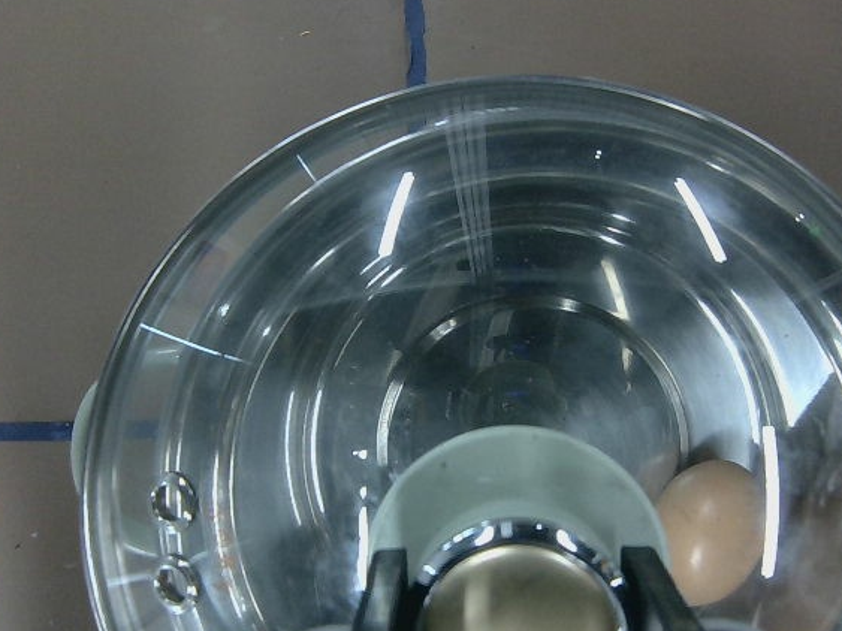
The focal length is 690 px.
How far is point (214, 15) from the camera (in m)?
0.336
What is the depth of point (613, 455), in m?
0.289
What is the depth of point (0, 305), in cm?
35.1
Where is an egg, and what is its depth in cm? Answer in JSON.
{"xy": [712, 504], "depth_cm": 26.6}
